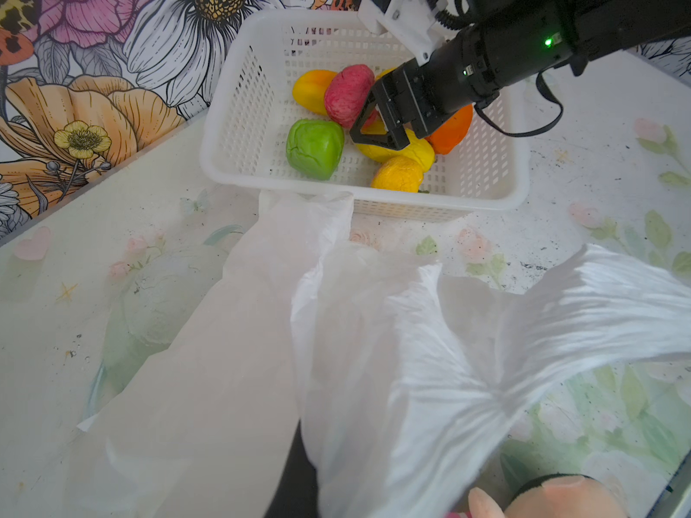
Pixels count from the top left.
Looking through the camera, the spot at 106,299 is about 357 mm away.
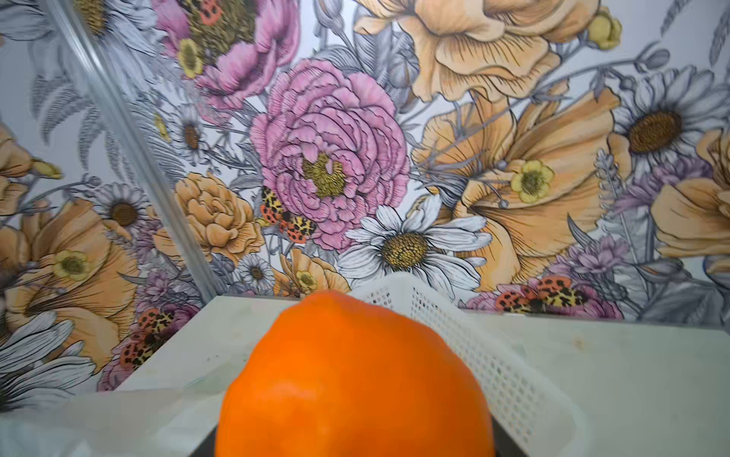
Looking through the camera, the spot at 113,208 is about 610 mm away.
